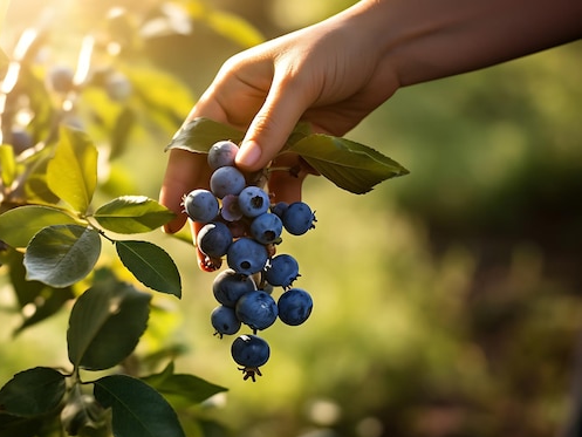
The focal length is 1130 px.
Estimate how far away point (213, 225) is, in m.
0.422
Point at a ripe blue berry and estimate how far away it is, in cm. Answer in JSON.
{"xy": [257, 309], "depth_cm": 41.1}
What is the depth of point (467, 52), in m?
0.584
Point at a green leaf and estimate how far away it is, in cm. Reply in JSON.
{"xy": [347, 162], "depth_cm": 42.1}
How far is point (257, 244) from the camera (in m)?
0.415
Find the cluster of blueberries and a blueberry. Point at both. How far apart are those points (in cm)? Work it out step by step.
Cluster of blueberries: pixel (248, 255), depth ≈ 41.1 cm
Blueberry: pixel (250, 354), depth ≈ 42.4 cm
Difference across the image ≈ 3.7 cm
Depth difference = 42.4 − 41.1 = 1.3 cm
Total distance = √(difference across the image² + depth difference²) = √(3.7² + 1.3²) = 3.9 cm
